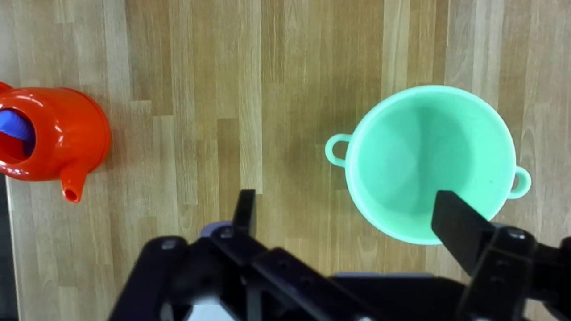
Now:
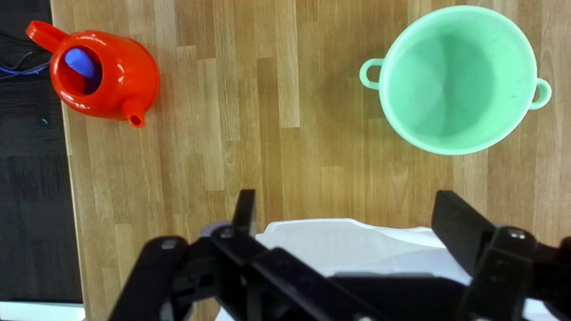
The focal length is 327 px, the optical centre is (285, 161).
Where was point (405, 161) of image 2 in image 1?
[375, 237]
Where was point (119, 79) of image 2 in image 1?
[58, 141]
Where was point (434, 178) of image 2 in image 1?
[405, 257]
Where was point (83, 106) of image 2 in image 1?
[17, 171]
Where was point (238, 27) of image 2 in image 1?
[198, 84]
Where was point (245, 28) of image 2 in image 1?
[205, 85]
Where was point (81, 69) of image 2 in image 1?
[14, 132]
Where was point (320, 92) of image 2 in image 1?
[285, 158]
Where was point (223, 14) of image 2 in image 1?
[182, 69]
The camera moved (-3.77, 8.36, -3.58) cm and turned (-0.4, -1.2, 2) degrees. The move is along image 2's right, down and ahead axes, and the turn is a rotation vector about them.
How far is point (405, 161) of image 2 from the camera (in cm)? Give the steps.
Same point in image 1: (375, 237)
Lens distortion: small
Corrected for the turn = (375, 237) rotated by (0.4, 1.2, -2) degrees = (385, 232)
Shift in y = 232 - 161 = 71 px
Pixels from centre = 232 - 161 = 71 px
Depth = (focal length * move down - pixels from centre * move ahead) / shift = (327 * 8.36 - 71 * (-3.58)) / 71 = (2733.72 - (-254.18)) / 71 = 2987.9 / 71 = 42.1 cm
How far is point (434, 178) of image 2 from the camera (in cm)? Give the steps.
Same point in image 1: (405, 257)
Lens distortion: small
Corrected for the turn = (405, 257) rotated by (0.4, 1.2, -2) degrees = (416, 251)
Shift in y = 251 - 178 = 73 px
Pixels from centre = 251 - 161 = 90 px
Depth = (focal length * move down - pixels from centre * move ahead) / shift = (327 * 8.36 - 90 * (-3.58)) / 73 = (2733.72 - (-322.2)) / 73 = 3055.92 / 73 = 41.9 cm
